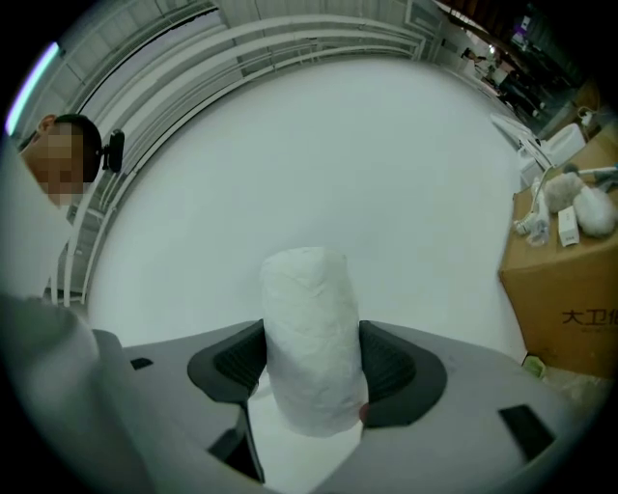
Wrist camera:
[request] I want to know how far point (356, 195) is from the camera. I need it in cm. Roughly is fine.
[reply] 40 cm
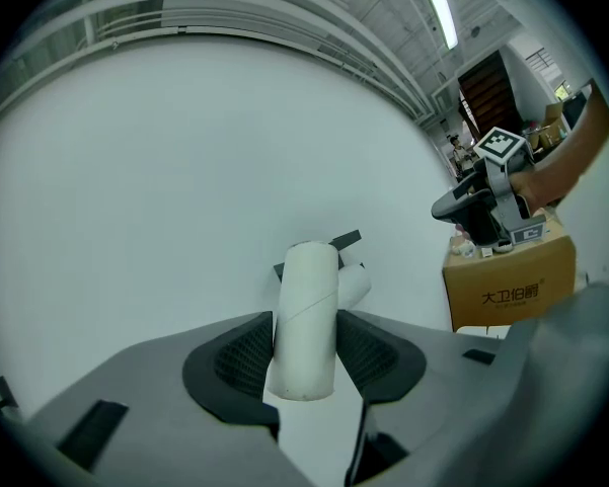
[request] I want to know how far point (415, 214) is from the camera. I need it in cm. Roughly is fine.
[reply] 72 cm
